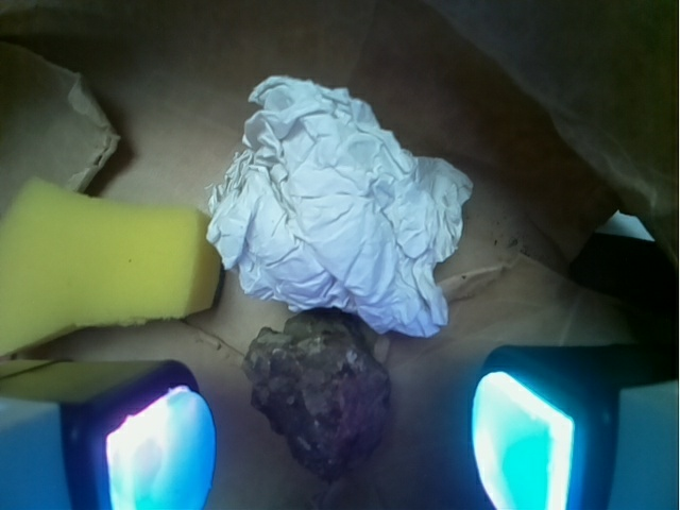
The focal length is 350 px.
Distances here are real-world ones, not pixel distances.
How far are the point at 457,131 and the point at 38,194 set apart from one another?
4.40 inches

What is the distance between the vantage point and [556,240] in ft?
0.318

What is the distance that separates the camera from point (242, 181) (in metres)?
0.069

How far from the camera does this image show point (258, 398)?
3.18 inches

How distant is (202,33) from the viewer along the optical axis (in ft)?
0.344

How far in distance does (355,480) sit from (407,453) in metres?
0.017

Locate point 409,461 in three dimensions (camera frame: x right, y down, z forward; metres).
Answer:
(0.025, 0.057, 0.097)

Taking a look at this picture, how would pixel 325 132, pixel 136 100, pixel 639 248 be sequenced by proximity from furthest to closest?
pixel 136 100 > pixel 639 248 > pixel 325 132

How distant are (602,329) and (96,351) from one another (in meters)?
0.148

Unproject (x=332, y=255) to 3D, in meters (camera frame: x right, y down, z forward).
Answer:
(0.002, -0.001, 0.064)

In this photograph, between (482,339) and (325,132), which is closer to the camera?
(325,132)

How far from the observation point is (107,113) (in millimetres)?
111

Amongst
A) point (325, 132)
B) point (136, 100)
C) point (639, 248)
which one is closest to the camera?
point (325, 132)

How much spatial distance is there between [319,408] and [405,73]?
0.087m

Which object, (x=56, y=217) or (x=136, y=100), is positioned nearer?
(x=56, y=217)

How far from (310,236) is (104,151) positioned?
82 millimetres

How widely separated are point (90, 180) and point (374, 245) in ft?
0.305

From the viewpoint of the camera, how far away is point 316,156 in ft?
0.199

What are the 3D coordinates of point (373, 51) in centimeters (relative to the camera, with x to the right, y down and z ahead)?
(1.4, -5.6, 9.2)

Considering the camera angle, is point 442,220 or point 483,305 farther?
point 483,305

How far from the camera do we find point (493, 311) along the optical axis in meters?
0.097

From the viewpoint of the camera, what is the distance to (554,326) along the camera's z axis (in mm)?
95

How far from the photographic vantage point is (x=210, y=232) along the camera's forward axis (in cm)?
6.7
